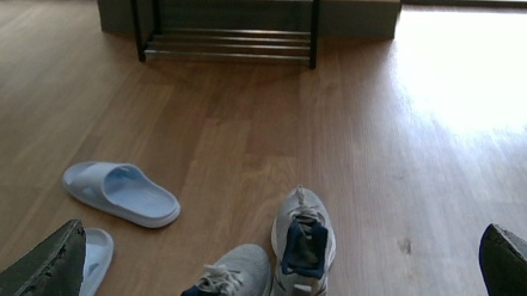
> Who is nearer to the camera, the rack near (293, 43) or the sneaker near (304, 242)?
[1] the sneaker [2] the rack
1
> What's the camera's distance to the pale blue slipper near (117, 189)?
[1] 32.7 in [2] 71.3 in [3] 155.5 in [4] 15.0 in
1
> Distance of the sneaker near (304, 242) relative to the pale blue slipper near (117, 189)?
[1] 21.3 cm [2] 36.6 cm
2
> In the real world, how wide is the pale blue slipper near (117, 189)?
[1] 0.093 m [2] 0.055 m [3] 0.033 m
1
